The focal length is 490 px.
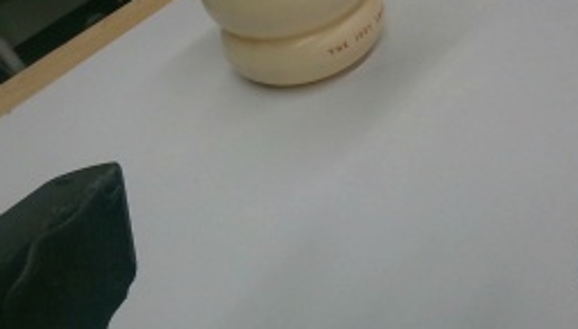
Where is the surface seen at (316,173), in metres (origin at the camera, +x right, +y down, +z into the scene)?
(0.014, 0.005, 0.246)

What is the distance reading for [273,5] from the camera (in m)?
0.260

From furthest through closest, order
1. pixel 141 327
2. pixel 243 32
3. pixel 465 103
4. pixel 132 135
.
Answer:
pixel 132 135
pixel 243 32
pixel 465 103
pixel 141 327

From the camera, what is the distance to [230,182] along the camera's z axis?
0.258 metres

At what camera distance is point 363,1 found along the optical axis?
0.284 m

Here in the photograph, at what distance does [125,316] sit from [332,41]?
176 mm

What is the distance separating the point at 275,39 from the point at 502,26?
0.136 meters

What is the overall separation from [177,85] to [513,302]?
253 millimetres

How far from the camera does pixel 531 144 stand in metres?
0.221

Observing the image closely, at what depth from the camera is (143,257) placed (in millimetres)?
236

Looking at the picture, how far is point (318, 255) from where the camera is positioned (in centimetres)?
21.0

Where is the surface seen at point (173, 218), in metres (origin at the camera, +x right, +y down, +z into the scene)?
(-0.057, 0.028, 0.250)

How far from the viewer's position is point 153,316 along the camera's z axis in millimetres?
210

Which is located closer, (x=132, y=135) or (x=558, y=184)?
(x=558, y=184)

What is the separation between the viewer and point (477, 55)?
27.7 centimetres

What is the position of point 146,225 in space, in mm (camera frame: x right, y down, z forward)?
(-71, 31, 251)

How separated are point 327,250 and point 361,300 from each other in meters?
0.029

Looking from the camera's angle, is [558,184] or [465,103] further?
[465,103]

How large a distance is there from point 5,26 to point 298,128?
5.198ft

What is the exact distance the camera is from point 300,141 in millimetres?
266

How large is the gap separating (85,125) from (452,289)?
0.260 meters

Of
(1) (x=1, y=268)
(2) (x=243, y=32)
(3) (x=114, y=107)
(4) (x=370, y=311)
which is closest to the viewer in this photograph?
(1) (x=1, y=268)
